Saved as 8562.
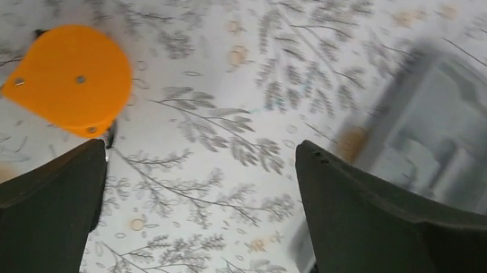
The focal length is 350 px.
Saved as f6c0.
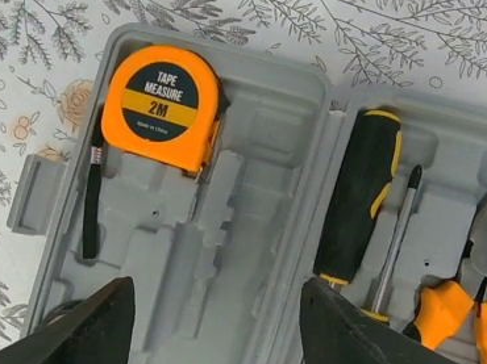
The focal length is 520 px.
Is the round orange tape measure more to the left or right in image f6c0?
left
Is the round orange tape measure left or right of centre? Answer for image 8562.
left
